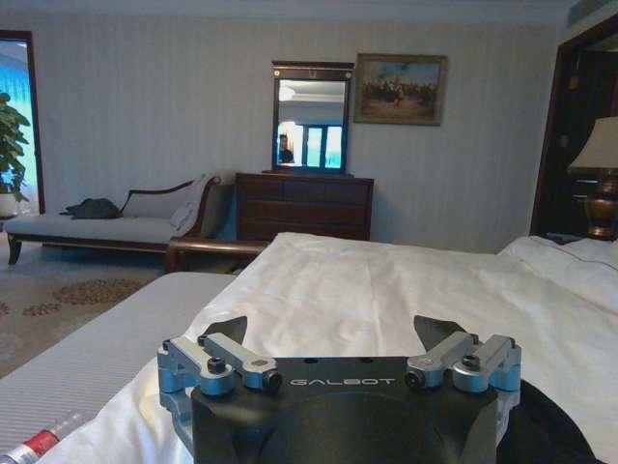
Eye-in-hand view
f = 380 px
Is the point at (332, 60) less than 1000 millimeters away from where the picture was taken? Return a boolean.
false
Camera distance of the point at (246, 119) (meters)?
3.524
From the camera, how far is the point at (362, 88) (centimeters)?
340.7
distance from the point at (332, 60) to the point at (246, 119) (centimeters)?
93.8
